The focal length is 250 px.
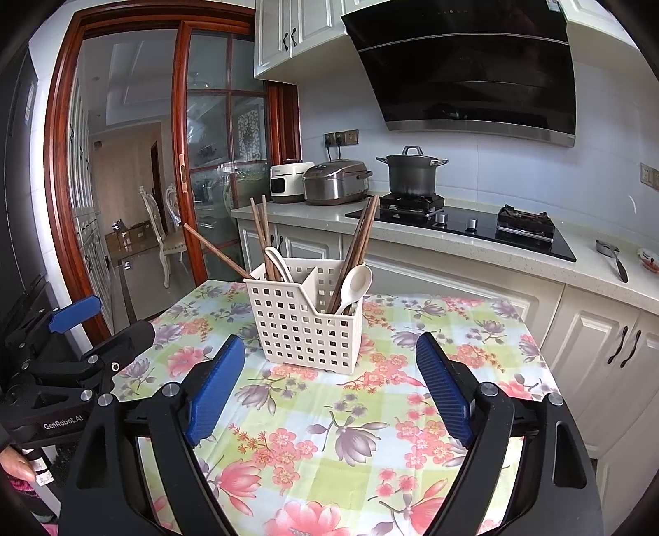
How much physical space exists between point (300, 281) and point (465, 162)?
41.01 inches

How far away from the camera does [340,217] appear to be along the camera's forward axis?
91.8cm

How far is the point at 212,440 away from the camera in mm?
240

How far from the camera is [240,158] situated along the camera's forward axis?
1.461 m

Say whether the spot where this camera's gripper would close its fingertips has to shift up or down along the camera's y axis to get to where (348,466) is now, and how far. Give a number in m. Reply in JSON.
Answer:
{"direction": "down", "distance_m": 0.174}

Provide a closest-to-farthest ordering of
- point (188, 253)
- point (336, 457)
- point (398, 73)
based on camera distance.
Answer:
1. point (336, 457)
2. point (398, 73)
3. point (188, 253)

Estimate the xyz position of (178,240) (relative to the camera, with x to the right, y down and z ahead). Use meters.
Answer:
(-1.618, -0.337, 2.336)

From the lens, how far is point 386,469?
0.209 metres

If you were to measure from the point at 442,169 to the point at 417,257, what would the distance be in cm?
64.1

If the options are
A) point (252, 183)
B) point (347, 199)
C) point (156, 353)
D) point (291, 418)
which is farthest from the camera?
point (252, 183)

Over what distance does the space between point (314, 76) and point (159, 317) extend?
1575mm

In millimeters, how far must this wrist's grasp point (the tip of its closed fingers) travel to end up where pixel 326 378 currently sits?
246

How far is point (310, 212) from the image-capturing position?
1059 millimetres

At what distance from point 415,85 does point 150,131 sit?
5.424 m

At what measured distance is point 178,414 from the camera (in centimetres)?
6.2

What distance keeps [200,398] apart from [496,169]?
1249 millimetres

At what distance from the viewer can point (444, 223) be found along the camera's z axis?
2.375ft

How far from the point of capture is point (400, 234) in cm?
71.1

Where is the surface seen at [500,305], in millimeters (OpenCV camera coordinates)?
(382, 75, 481)

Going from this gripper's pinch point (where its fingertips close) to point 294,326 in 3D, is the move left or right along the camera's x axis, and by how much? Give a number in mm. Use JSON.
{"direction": "left", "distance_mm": 50}

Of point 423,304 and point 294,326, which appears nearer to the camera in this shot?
point 294,326

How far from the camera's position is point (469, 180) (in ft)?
3.310

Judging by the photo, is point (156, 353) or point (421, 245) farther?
point (421, 245)

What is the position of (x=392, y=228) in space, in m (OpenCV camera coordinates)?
(0.185, -0.133, 0.745)

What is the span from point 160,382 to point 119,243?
548.4cm

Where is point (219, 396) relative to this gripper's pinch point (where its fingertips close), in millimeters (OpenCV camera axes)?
(-45, 12, -45)

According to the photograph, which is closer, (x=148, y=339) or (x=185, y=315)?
(x=148, y=339)
